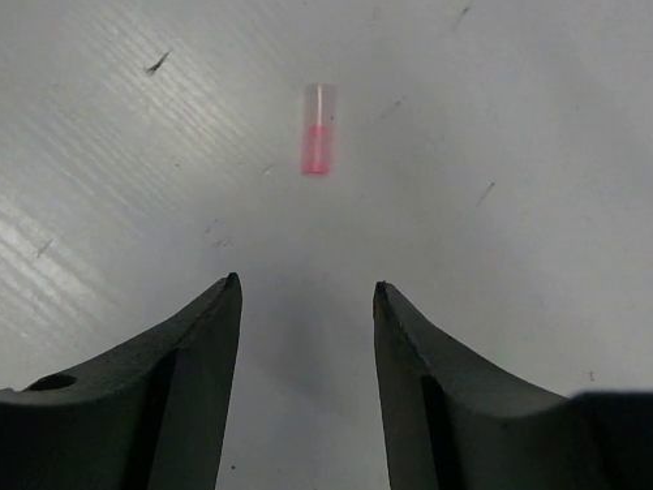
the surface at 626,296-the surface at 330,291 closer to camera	surface at 330,291
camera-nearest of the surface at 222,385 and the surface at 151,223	surface at 222,385
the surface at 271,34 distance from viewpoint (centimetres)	22
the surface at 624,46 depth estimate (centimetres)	27
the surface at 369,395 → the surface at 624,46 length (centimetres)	23
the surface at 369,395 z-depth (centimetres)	25
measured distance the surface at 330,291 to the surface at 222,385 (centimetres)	12
